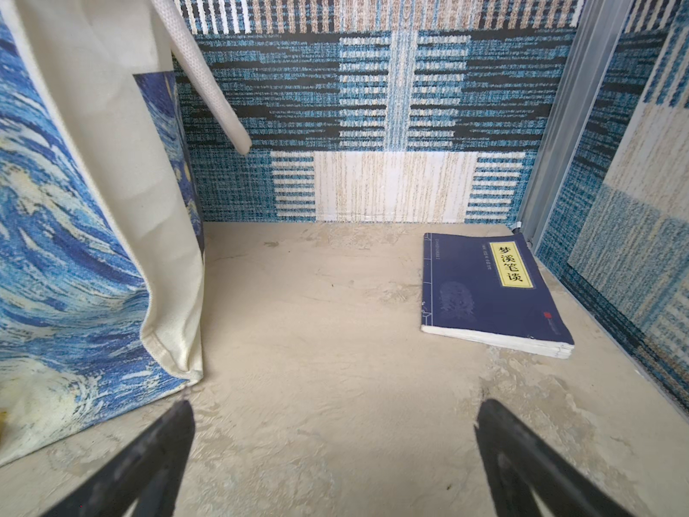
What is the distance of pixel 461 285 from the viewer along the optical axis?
33.4 centimetres

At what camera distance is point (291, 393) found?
237 mm

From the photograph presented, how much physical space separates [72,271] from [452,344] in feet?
0.985

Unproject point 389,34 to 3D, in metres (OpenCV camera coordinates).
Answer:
(0.058, -0.274, 0.380)

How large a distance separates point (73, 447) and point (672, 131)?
0.569 meters

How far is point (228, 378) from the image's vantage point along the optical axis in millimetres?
248

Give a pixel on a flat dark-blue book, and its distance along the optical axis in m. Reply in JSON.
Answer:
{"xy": [492, 291], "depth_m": 0.324}

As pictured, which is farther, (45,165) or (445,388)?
(445,388)

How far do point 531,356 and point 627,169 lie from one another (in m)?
0.238

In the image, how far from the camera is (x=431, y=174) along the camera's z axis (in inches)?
18.35

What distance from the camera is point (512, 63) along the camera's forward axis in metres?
0.392

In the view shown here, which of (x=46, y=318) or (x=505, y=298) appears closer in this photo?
(x=46, y=318)

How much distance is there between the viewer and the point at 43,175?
0.519 ft

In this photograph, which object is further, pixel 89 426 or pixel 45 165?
pixel 89 426

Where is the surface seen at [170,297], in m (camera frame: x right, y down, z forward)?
(-0.136, 0.028, 0.223)

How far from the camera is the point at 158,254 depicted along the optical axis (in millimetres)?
210

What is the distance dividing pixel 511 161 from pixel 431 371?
0.351 metres

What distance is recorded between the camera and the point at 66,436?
20.8 cm
